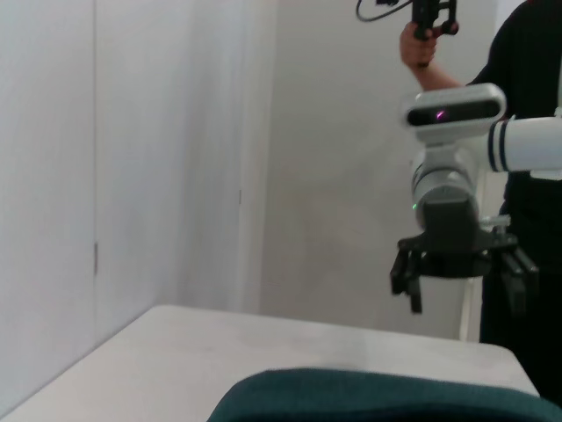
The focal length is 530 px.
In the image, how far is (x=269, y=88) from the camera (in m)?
1.658

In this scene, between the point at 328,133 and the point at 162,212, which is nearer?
the point at 162,212

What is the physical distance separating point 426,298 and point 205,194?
956 mm

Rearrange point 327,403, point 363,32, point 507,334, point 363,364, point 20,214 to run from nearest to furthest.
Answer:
point 327,403 → point 20,214 → point 363,364 → point 507,334 → point 363,32

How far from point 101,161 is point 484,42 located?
1.398 m

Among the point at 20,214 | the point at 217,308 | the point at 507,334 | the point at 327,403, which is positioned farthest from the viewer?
the point at 217,308

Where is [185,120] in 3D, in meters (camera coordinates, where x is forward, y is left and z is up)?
(0.961, 0.160, 0.167)

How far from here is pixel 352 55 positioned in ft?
5.453

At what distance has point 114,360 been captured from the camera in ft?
2.315

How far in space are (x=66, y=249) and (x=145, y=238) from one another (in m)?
0.224

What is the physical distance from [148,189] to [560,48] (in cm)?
70.6

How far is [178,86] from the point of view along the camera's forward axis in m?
0.914

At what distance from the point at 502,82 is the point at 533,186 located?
20.8 centimetres

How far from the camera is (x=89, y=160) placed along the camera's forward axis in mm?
656

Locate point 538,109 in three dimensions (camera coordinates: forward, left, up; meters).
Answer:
(0.921, -0.449, 0.178)

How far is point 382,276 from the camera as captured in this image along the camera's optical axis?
1.764 m

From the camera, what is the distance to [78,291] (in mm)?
669

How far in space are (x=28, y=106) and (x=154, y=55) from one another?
0.310 meters

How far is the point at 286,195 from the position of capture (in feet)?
5.763

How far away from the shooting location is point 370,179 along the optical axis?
1.717m

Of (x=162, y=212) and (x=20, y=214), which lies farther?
(x=162, y=212)

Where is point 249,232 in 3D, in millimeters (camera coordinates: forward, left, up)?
(1580, 75, -55)

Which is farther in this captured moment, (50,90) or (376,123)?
(376,123)
